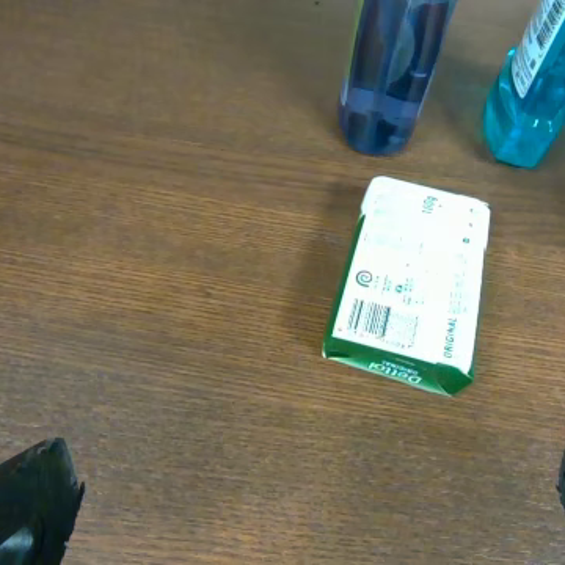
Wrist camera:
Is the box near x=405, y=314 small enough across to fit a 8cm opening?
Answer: yes
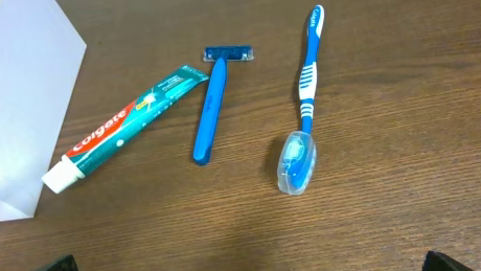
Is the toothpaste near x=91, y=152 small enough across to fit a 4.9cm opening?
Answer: yes
